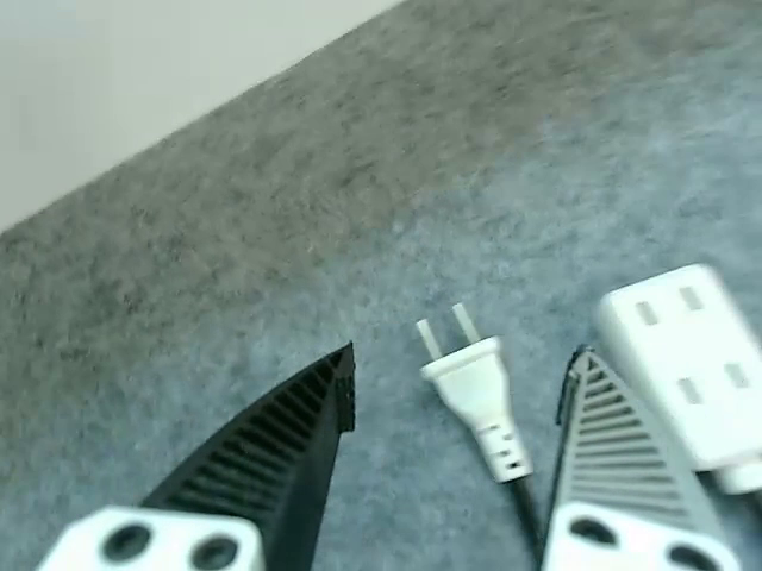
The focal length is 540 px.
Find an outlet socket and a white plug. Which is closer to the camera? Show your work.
Outlet socket: pixel (698, 357), depth ≈ 13.8 cm
White plug: pixel (475, 387), depth ≈ 15.9 cm
Comparison: 13.8 < 15.9
Answer: outlet socket
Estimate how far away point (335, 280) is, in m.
0.19
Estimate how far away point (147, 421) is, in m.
0.19
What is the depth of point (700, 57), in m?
0.19
